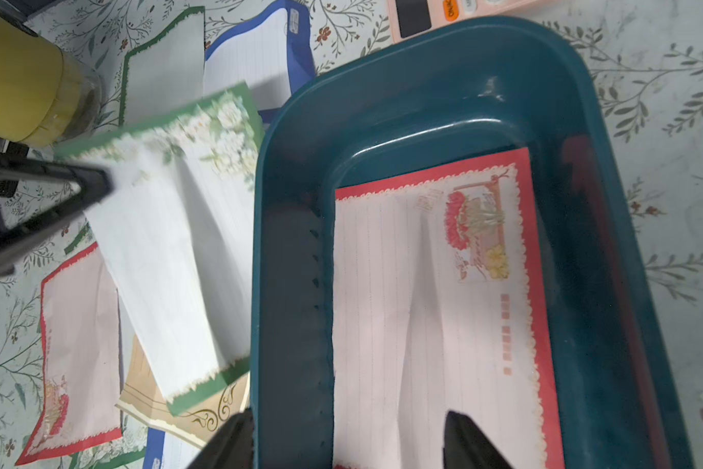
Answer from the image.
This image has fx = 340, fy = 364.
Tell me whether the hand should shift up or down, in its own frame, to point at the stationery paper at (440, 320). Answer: down
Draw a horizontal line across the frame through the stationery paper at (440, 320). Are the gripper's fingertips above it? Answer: no
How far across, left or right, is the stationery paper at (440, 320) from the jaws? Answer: right by 4.9cm
